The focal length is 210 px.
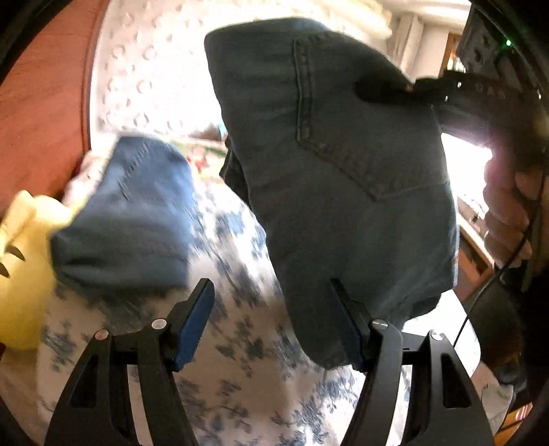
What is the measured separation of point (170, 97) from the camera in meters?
1.36

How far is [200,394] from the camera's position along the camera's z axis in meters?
0.12

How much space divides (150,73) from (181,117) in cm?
51.2

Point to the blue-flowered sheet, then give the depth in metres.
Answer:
[239,360], 0.152 metres

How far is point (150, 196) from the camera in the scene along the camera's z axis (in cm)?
22.3

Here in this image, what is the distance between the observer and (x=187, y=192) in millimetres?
263

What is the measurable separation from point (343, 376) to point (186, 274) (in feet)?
0.60

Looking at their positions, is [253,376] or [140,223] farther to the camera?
[140,223]

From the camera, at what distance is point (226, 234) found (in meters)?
0.27

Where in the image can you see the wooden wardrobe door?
[41,103]

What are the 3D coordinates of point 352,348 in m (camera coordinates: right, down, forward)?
(0.032, 0.046, 0.069)

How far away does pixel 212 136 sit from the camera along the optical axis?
1.70 metres

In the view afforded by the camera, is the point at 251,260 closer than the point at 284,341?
No

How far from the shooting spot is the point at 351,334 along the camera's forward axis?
0.07 m

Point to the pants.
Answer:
(343, 164)

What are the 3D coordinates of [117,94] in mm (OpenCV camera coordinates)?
(-1268, -1141, 1155)

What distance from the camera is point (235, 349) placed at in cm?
15.9

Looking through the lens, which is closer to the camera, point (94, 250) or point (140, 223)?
point (94, 250)

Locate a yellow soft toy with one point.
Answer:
(21,268)

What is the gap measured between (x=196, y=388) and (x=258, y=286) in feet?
0.41

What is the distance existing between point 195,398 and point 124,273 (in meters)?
0.12
